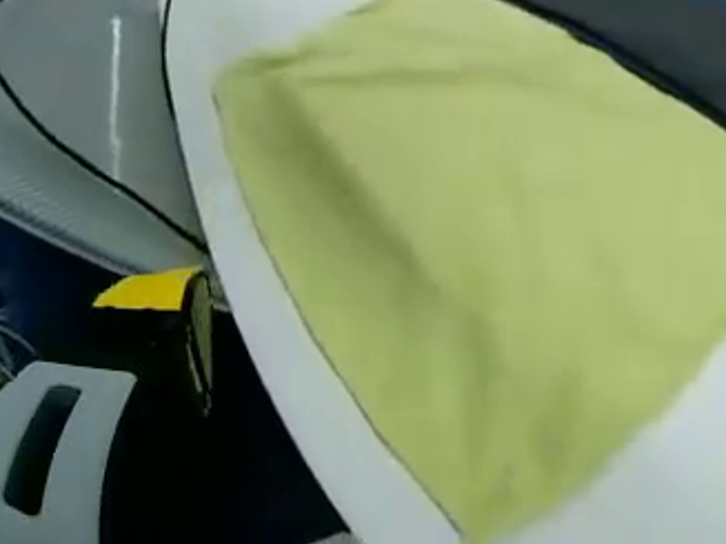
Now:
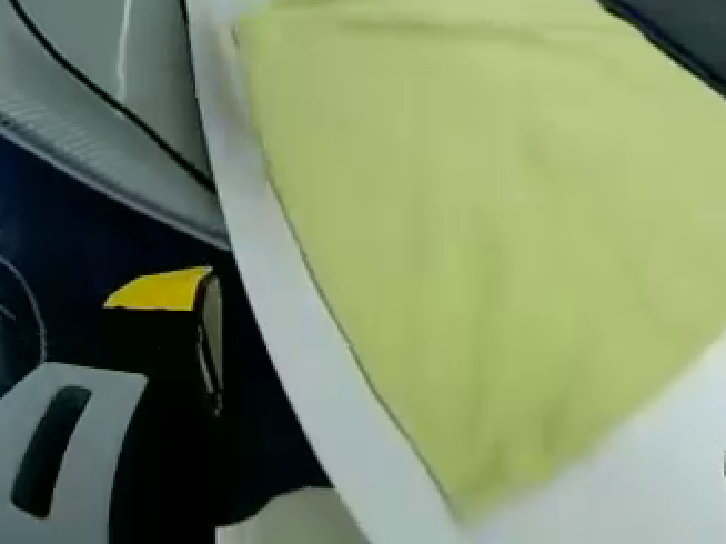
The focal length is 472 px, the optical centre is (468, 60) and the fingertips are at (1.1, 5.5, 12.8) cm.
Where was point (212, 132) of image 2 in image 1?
[201, 195]
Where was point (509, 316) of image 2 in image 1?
[503, 346]
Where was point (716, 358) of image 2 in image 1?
[719, 364]
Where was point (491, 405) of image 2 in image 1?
[493, 435]
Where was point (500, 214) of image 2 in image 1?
[486, 250]
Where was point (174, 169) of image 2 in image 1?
[173, 240]
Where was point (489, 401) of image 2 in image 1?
[491, 432]
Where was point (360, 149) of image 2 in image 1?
[344, 202]
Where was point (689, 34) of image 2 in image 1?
[658, 53]
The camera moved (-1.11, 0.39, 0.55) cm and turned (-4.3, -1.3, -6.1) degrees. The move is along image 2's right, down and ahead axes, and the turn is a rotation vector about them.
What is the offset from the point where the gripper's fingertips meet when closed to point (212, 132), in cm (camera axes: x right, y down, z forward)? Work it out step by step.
In image 1: (201, 195)
Lens distortion: too large to triangulate
Depth ≈ 26.9 cm
Right of the camera ≈ -16.5 cm
Down from the camera ≈ 4.6 cm
From the fingertips = (right, down, depth) - fingertips = (-16.5, 4.6, 26.9) - (1.1, 5.5, 12.8) = (-17.6, -0.9, 14.1) cm
Is that point where the fingertips would close? no
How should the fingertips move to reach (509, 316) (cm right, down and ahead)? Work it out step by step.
In image 1: (503, 346)
Lens distortion: too large to triangulate
Depth ≈ 17.8 cm
Right of the camera ≈ 1.8 cm
Down from the camera ≈ 10.8 cm
From the fingertips = (right, down, depth) - fingertips = (1.8, 10.8, 17.8) - (1.1, 5.5, 12.8) = (0.7, 5.3, 5.0) cm
Is that point where the fingertips would close? no
